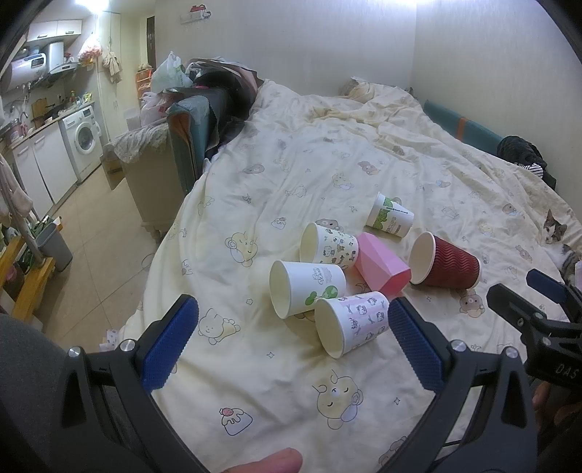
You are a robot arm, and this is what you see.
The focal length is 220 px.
Looking at this photo, is the dark red ribbed cup @ (x=446, y=262) farther from the camera than the cream bear-print duvet @ (x=291, y=382)?
Yes
Which has the larger depth value, the cartoon-print cup @ (x=329, y=247) or the pink-print paper cup @ (x=351, y=322)?
The cartoon-print cup
Point (x=318, y=407) and the green-logo cup @ (x=389, y=217): which of them is farther from the lens?
The green-logo cup @ (x=389, y=217)
Which of point (x=336, y=251) and point (x=355, y=75) is the camera farther from?
Point (x=355, y=75)
